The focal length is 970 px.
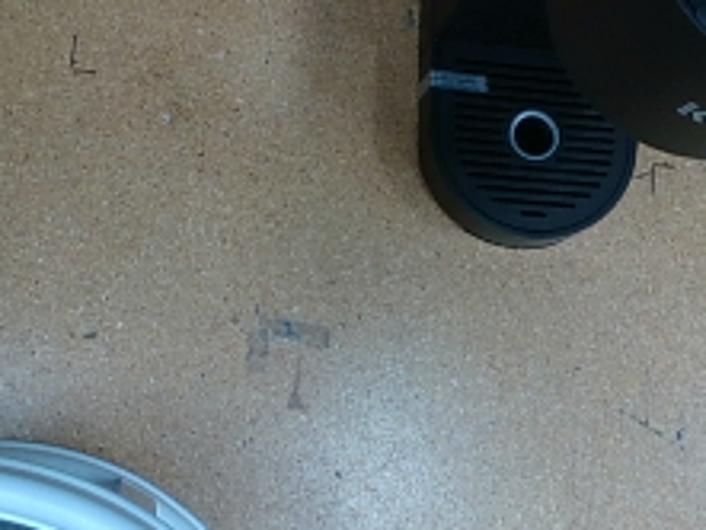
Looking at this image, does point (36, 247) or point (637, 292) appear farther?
point (637, 292)

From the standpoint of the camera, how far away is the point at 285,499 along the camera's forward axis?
51.8 cm

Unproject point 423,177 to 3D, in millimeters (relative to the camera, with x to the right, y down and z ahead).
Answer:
(40, -50, 557)

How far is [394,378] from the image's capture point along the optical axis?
0.538 meters

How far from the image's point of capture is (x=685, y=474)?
22.11 inches

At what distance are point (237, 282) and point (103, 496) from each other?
0.209 m

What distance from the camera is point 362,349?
537mm

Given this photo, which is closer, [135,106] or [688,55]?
[688,55]

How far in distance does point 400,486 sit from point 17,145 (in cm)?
27.6

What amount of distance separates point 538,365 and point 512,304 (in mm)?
36

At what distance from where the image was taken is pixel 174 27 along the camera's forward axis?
1.782 ft

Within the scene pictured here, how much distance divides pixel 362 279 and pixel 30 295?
0.178 m

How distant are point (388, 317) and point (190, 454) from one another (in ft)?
0.425

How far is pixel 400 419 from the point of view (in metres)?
0.535

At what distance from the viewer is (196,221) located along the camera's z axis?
1.738ft

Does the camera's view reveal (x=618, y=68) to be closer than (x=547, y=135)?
Yes

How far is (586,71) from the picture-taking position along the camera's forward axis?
0.355m

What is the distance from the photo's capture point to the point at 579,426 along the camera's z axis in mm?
554

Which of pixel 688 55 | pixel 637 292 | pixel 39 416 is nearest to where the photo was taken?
pixel 688 55

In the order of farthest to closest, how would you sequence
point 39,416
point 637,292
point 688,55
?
point 637,292, point 39,416, point 688,55

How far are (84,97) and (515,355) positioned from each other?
27.8 centimetres

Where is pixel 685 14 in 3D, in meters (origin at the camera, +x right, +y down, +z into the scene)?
(0.099, -0.075, 0.297)

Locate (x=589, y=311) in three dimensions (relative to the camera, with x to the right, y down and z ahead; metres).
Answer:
(0.134, 0.026, 0.565)
